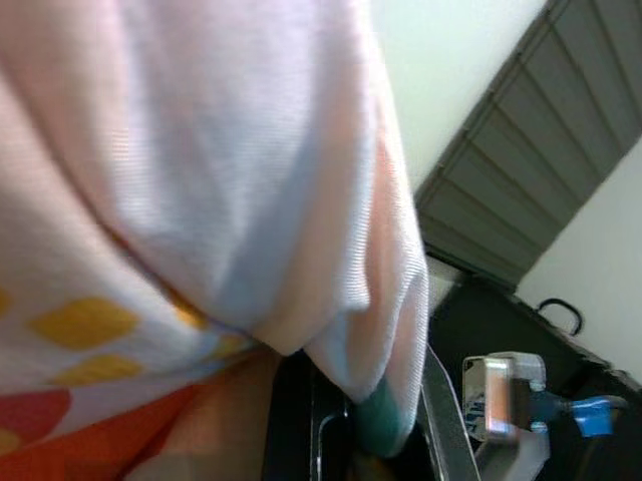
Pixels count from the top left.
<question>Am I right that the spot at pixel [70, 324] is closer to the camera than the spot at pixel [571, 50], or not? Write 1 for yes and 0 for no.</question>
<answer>1</answer>
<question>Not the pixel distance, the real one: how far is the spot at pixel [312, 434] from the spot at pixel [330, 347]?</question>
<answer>around 1.4 cm</answer>
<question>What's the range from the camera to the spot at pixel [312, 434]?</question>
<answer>around 6.4 cm</answer>
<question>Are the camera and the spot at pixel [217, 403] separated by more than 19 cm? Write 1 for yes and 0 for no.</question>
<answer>0</answer>
